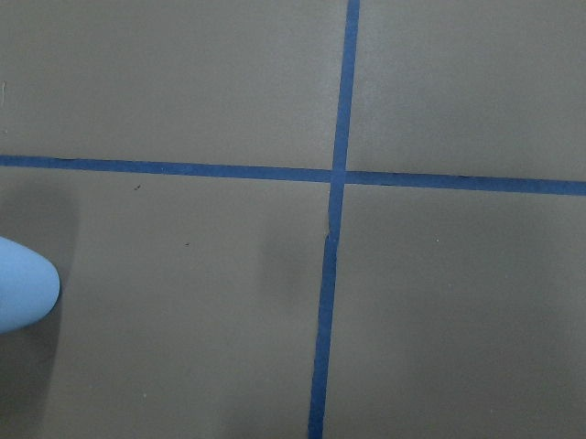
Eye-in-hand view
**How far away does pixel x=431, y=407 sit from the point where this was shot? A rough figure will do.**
27 cm

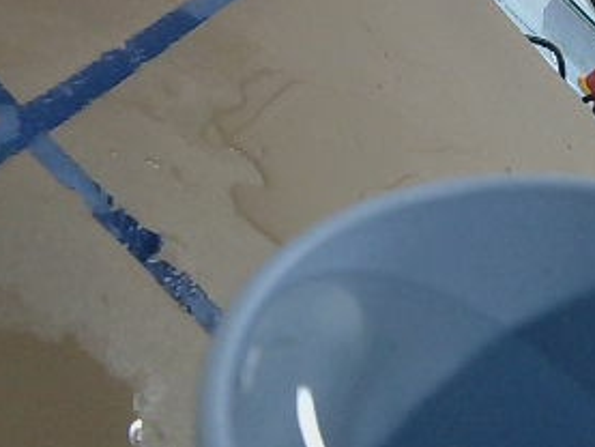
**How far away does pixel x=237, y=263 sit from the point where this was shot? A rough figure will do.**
31 cm

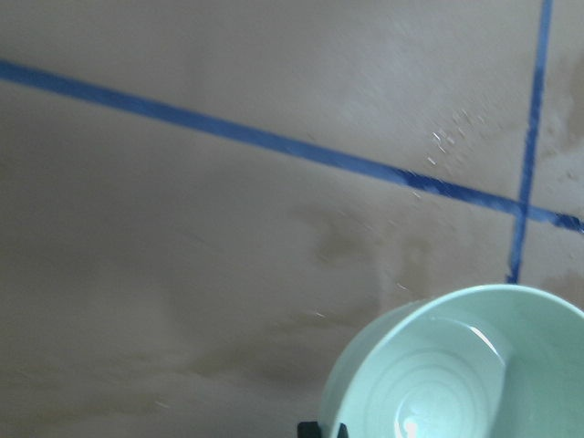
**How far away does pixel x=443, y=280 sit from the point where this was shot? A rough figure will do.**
27 cm

